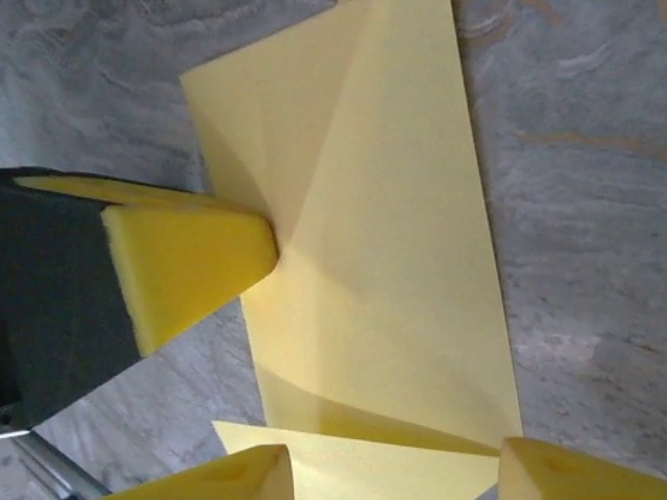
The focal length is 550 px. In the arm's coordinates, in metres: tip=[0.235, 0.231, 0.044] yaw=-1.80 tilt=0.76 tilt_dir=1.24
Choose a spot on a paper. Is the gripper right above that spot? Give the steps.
Paper: pixel (334, 123)
Spot straight below the gripper: (496, 389)
Error right in the picture ≈ -0.042 m
Error up in the picture ≈ 0.052 m
Picture right, in the arm's axes = (cos(yaw), sin(yaw)) = (cos(-1.80), sin(-1.80)) = (-0.227, -0.974)
Picture up, in the arm's axes = (-sin(yaw), cos(yaw)) = (0.974, -0.227)
Move = error right * picture right + error up * picture up = -0.042 * (-0.227, -0.974) + 0.052 * (0.974, -0.227) = (0.060, 0.029) m
Goal = tip + move = (0.235, 0.231) + (0.060, 0.029) = (0.295, 0.260) m
Distance to move = sqrt(0.060^2 + 0.029^2) = 0.067 m
Lined up (within 0.02 m)? 0.067 >= 0.02, so no
